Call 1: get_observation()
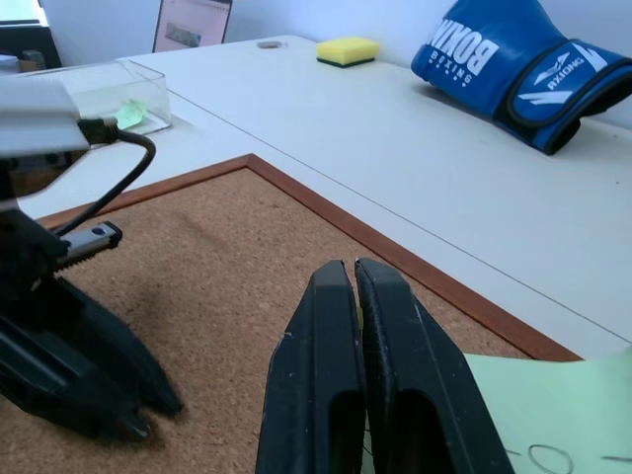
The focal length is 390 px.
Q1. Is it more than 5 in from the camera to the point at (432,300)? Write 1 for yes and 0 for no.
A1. 1

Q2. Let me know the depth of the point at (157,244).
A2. 9.8 in.

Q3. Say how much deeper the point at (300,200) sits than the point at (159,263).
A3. 2.4 in.

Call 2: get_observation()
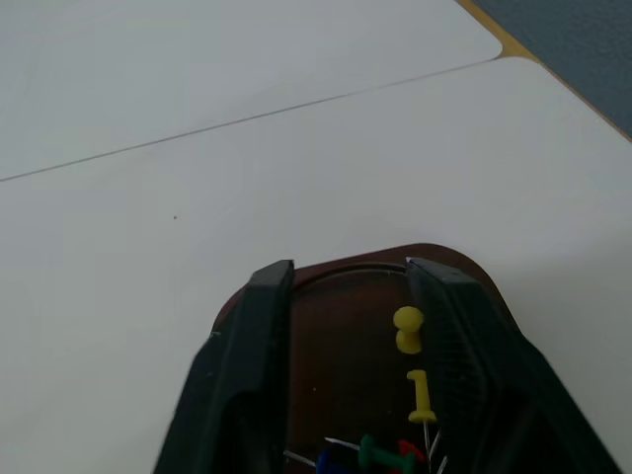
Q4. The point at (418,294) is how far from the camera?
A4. 3.6 in.

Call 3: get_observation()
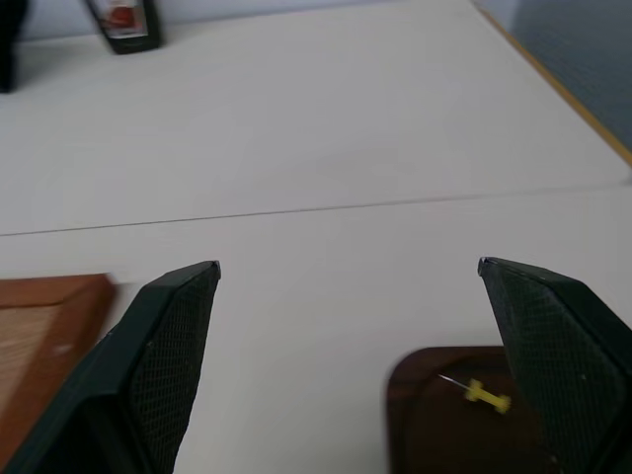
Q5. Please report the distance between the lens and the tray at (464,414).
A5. 5.8 in.

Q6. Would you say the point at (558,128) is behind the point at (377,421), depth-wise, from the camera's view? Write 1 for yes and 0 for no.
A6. 1

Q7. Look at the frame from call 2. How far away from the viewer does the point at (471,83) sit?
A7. 8.1 in.

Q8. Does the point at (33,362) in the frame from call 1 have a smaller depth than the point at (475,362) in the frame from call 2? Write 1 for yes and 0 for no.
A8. 0

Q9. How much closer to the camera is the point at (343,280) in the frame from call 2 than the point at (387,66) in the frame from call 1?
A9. 21.3 in.

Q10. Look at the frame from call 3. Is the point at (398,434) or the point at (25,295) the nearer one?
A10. The point at (398,434).

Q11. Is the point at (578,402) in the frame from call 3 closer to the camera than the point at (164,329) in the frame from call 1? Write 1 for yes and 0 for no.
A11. 1

